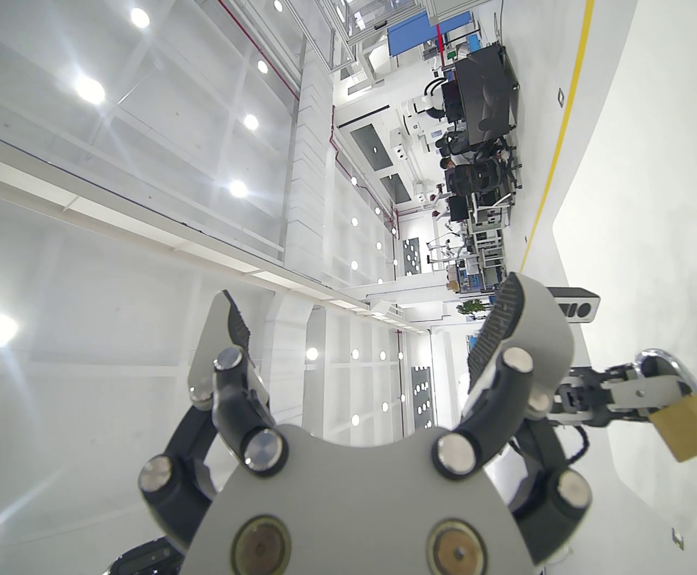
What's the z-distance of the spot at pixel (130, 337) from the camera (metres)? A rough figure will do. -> 2.8 m
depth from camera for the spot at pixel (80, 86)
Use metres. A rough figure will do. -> 2.8 m
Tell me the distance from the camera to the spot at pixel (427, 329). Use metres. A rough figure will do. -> 7.0 m
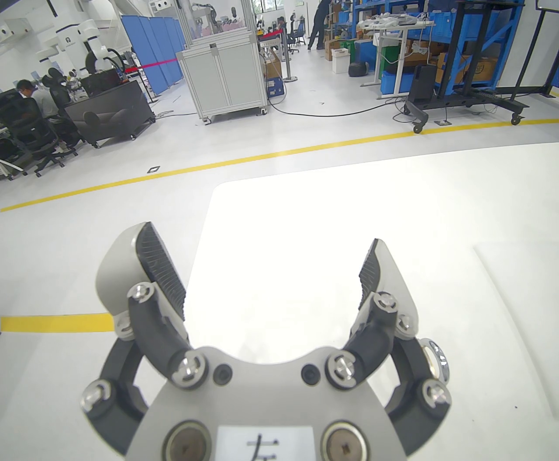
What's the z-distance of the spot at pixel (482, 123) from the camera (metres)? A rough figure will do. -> 1.7 m
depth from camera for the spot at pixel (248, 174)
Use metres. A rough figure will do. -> 1.8 m
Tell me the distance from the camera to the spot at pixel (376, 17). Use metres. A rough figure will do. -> 2.3 m
